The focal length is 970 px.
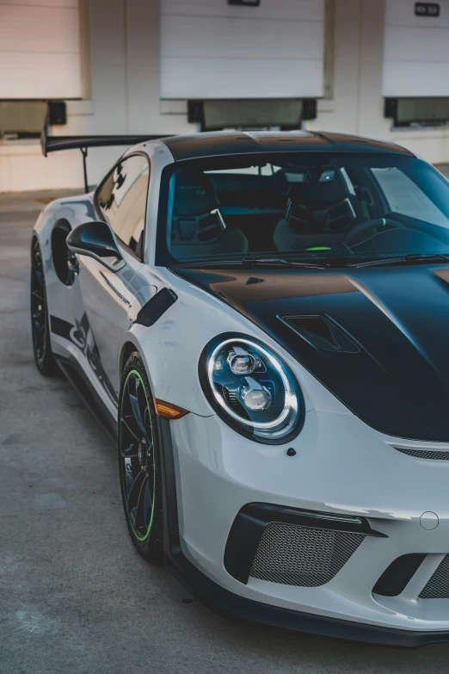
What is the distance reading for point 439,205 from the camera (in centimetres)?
402

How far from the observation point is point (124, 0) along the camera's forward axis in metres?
14.8

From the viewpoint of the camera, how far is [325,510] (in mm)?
2357

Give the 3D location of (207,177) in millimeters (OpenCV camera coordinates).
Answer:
(-67, -634, 3867)

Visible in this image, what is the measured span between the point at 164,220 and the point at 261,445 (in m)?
1.40

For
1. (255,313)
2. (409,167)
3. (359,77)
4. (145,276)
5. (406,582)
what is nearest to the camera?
(406,582)

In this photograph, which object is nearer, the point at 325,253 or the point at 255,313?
the point at 255,313

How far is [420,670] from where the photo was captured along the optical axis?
8.41ft

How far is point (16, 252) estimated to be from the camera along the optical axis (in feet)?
30.9

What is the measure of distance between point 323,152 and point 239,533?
2040mm

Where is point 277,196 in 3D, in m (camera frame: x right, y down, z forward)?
(0.22, -0.57, 3.95)

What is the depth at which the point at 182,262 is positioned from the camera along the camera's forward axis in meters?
3.48

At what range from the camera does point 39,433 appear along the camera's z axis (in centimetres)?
445

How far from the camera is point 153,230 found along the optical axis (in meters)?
3.61

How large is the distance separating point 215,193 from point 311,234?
0.42 metres

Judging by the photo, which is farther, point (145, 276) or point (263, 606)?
point (145, 276)

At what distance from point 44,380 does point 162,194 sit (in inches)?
72.7

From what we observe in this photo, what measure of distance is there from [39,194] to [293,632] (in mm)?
12431

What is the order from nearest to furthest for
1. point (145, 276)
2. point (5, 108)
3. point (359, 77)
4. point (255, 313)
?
point (255, 313) < point (145, 276) < point (5, 108) < point (359, 77)

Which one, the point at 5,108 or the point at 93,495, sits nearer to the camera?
the point at 93,495

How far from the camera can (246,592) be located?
249cm

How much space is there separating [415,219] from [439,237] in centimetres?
19

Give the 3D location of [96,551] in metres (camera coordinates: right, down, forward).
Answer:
(-0.43, 0.72, 3.25)
